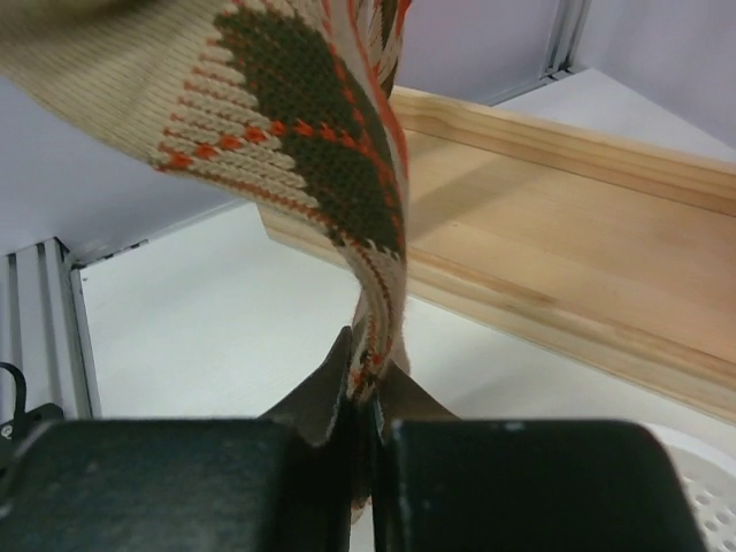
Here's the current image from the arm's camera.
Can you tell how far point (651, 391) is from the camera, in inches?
13.6 inches

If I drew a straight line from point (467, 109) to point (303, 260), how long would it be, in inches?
9.8 inches

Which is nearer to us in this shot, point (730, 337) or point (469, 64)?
point (730, 337)

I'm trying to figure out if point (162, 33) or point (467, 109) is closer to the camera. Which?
point (162, 33)

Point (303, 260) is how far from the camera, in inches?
17.9 inches

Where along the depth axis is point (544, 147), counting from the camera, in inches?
19.2 inches

